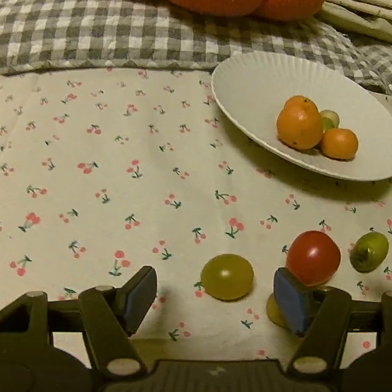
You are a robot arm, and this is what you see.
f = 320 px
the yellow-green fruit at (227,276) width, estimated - 3.3 centimeters
